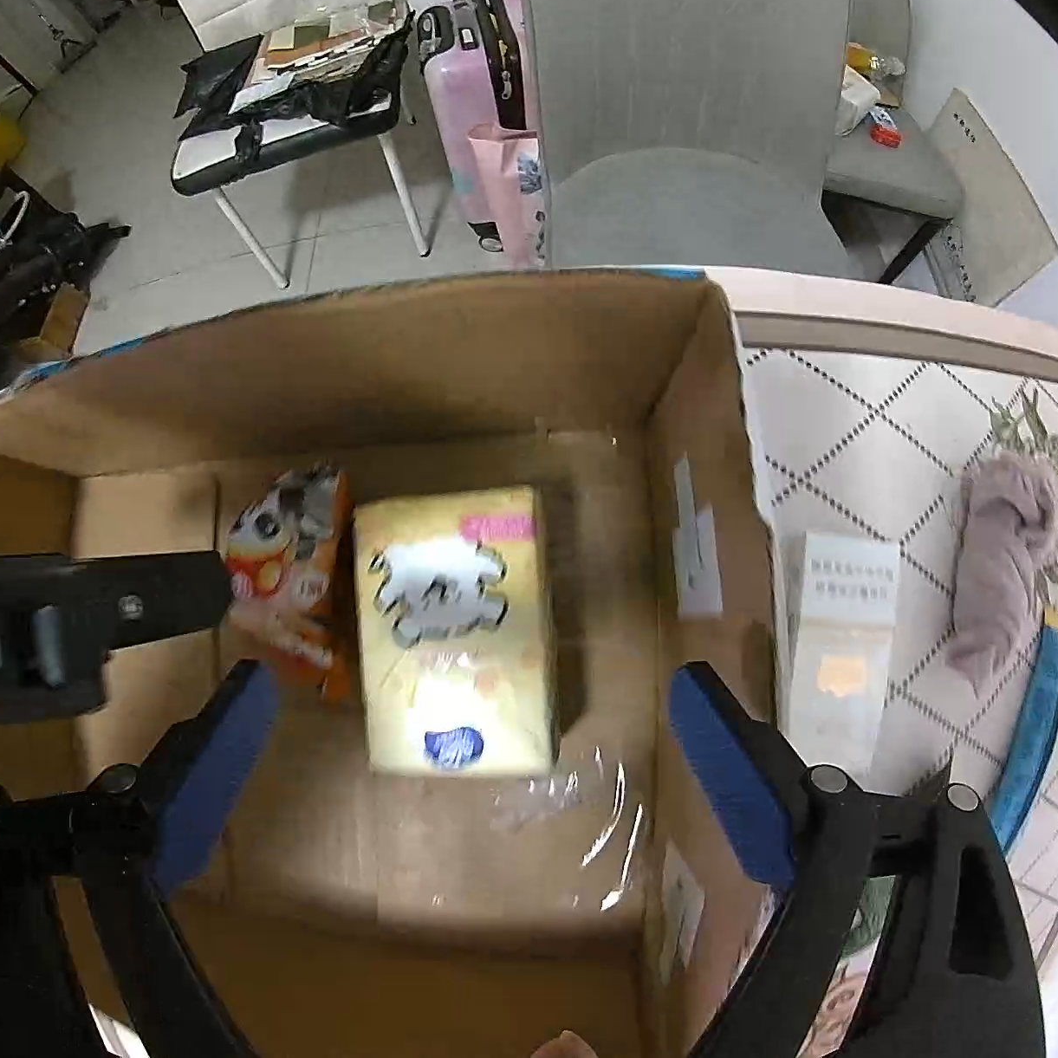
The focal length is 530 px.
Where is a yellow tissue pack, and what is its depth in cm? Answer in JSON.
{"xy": [448, 571], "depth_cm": 16.7}
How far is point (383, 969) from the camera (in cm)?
17.1
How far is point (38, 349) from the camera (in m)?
1.18
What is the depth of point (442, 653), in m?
0.16
